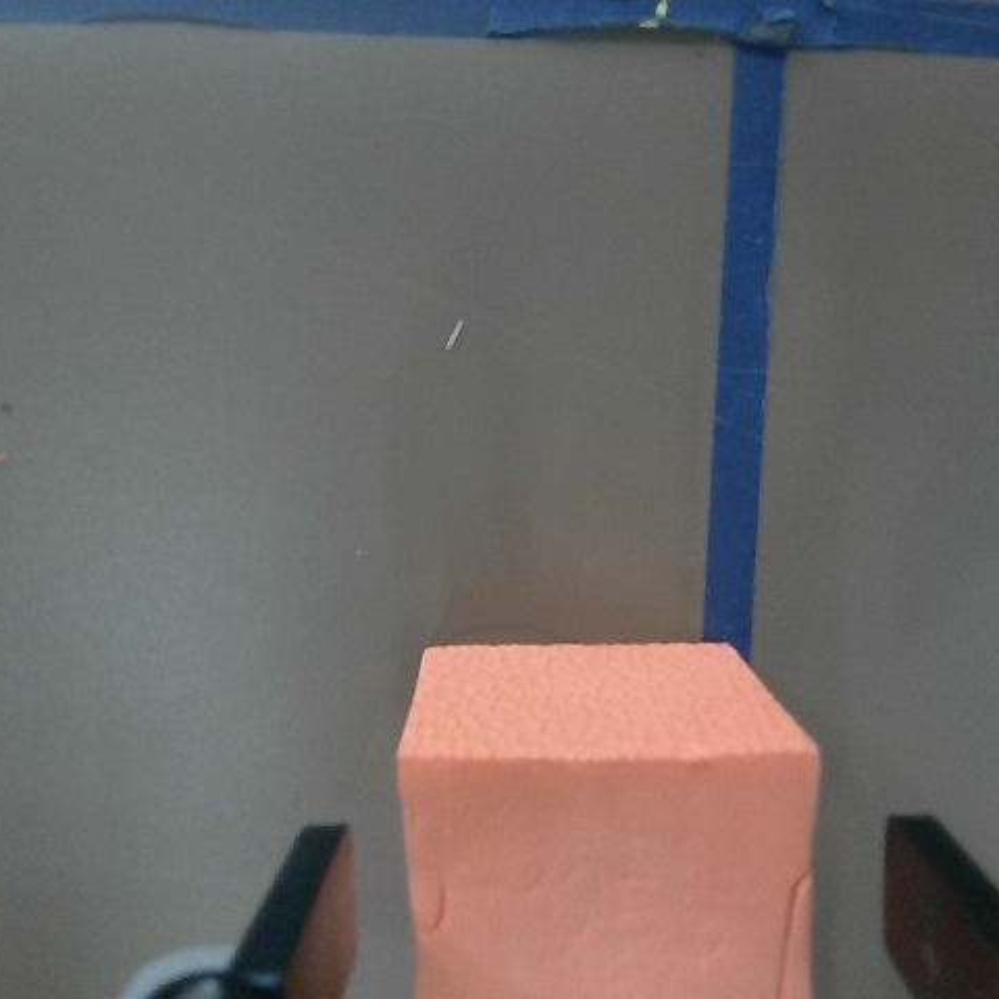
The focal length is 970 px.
Which gripper-frame move puts the fingers right at the orange block? No need to be exact.
Answer: 2 mm left, 16 mm up, 18 mm back
